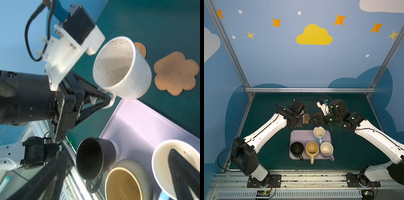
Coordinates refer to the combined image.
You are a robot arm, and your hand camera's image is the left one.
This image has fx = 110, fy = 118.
[request] Quick one: depth of the flat lilac-pink rectangular tray at (x=136, y=124)?
A: 653 mm
B: 1244 mm
C: 343 mm
[reply] C: 343 mm
